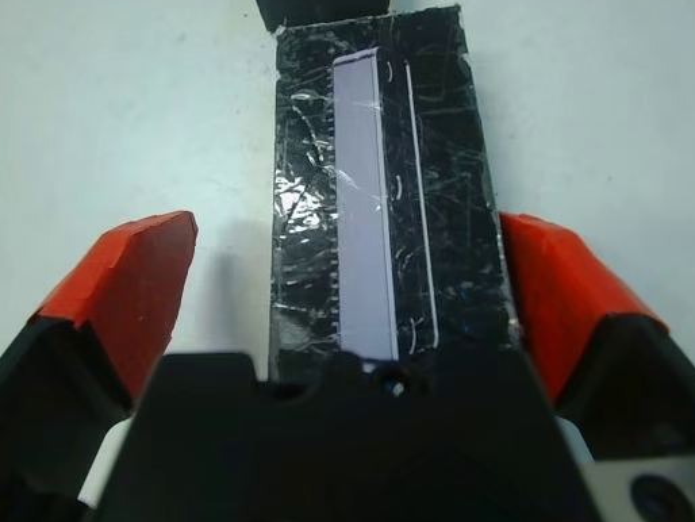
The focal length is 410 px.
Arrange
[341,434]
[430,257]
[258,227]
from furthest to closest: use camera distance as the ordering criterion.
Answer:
[258,227]
[430,257]
[341,434]

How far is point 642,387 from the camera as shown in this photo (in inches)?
2.69

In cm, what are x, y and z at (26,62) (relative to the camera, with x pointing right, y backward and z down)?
(-14.2, -17.7, -8.8)

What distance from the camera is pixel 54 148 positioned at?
0.157 meters

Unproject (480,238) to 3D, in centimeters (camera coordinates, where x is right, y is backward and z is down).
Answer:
(3.2, -9.8, -0.5)

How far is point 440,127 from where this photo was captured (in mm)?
110

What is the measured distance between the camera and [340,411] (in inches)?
2.04

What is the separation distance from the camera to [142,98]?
0.533 feet

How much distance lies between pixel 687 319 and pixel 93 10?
10.21 inches

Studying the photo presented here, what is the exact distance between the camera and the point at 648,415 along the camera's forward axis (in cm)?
6.7

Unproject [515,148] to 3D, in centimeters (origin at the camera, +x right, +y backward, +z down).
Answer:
(5.6, -13.6, -3.7)

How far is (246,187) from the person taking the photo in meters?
0.143

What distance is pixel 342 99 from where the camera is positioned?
0.117m

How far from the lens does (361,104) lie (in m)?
0.115

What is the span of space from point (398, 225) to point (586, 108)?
8.8 cm

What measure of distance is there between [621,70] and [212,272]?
0.156 meters

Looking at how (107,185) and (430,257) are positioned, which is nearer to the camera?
(430,257)

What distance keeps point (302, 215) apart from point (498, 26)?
113 millimetres

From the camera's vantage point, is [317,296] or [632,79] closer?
[317,296]

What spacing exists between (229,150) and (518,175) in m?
0.101

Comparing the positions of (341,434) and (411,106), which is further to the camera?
(411,106)

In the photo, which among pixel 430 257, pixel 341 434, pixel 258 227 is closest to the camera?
pixel 341 434

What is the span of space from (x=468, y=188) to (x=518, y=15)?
3.84 inches
